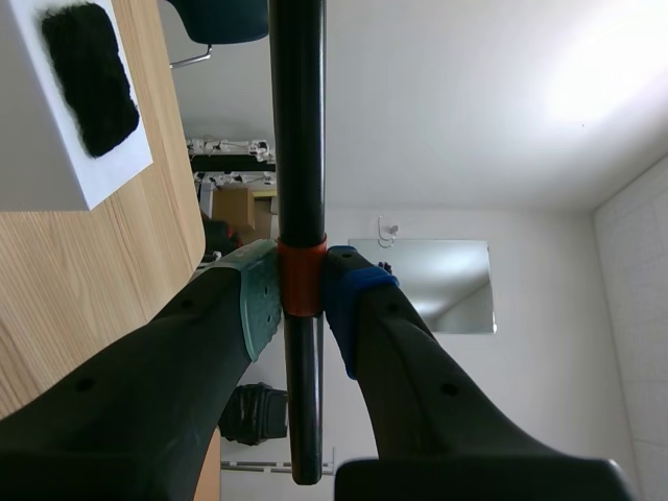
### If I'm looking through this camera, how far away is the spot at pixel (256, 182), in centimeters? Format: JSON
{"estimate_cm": 217.4}

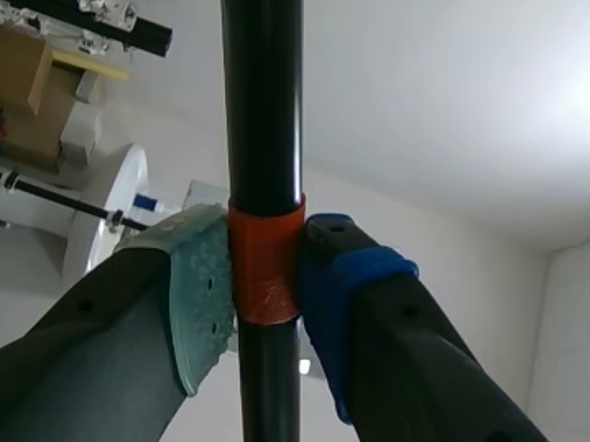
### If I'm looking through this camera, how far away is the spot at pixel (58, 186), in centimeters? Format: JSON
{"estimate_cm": 251.2}

